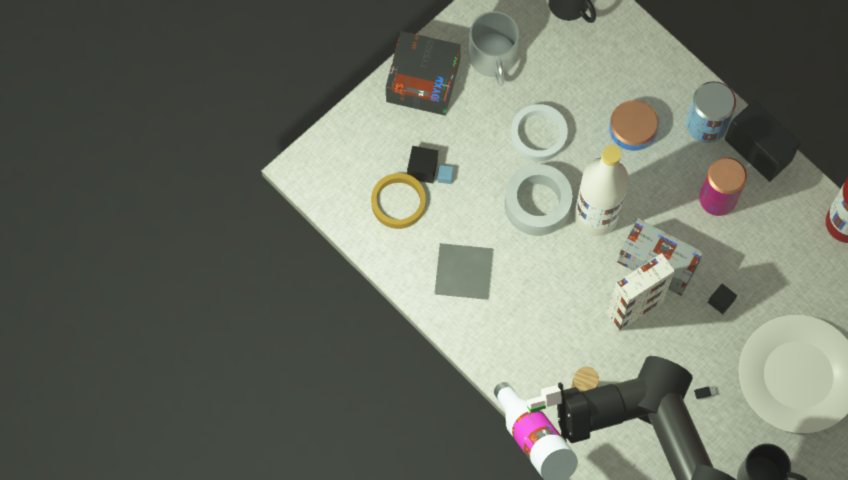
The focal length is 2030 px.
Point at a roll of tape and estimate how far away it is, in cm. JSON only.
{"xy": [541, 112], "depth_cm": 357.6}
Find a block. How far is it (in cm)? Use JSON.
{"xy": [445, 174], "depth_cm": 352.8}
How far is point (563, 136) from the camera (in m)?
3.551
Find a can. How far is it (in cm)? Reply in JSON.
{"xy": [722, 186], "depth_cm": 341.8}
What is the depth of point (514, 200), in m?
3.488
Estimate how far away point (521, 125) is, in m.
3.583
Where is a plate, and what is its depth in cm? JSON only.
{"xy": [796, 373], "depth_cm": 343.7}
